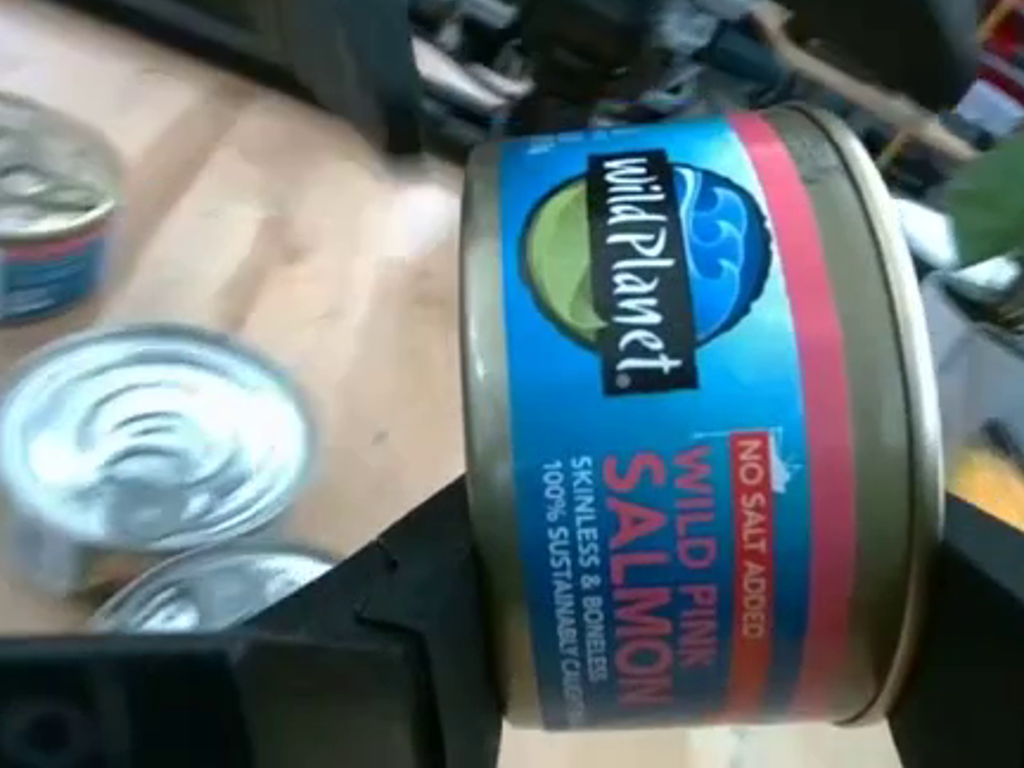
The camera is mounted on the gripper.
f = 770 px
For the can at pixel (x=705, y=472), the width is 45mm.
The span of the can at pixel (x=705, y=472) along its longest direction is 66mm.
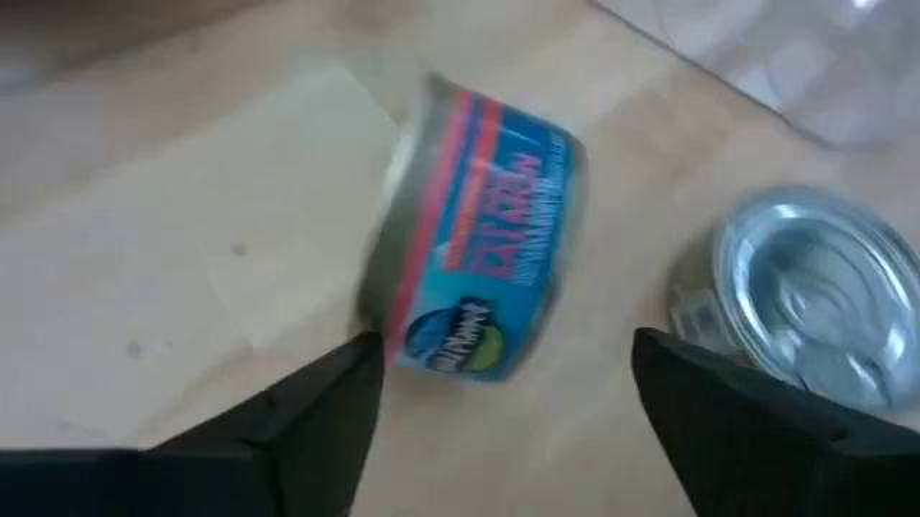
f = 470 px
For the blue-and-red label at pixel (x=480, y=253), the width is 33mm.
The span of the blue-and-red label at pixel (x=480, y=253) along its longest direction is 68mm.
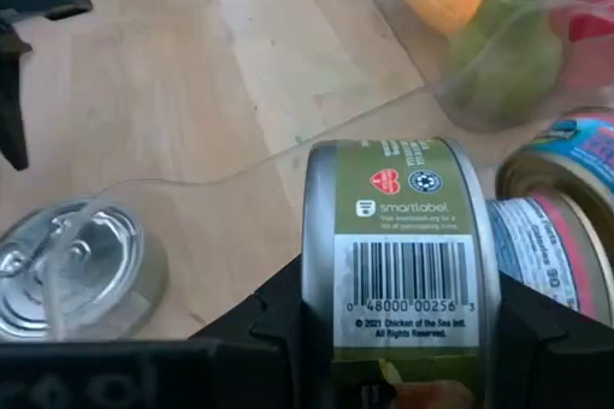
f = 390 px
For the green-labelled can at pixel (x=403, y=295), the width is 37mm.
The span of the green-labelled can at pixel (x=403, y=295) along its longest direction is 54mm.
